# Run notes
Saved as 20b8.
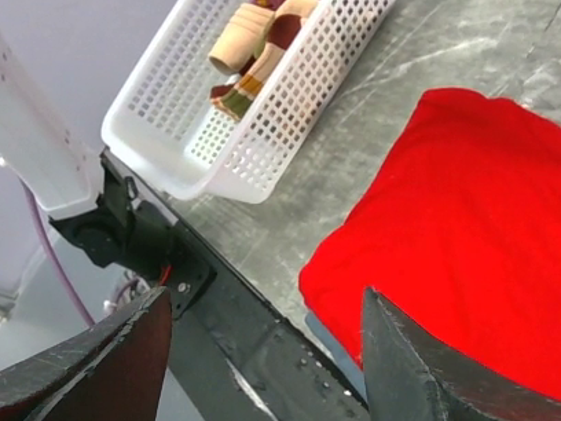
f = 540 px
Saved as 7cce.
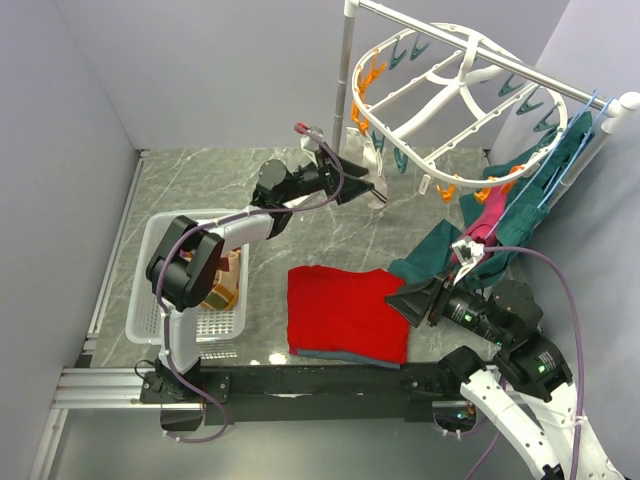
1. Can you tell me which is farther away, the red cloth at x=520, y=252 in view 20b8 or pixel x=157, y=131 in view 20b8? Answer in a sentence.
Pixel x=157, y=131 in view 20b8 is farther.
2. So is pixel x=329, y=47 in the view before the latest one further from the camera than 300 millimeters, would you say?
yes
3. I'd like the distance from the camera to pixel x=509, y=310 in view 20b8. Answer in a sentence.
It's 334 millimeters away.
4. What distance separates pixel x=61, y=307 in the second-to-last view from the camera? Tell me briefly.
Estimated at 756 millimeters.
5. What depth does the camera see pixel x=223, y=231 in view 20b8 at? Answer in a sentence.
I'd say 608 millimeters.
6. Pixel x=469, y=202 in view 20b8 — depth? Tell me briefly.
385 millimeters from the camera.
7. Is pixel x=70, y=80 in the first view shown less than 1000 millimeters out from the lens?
yes
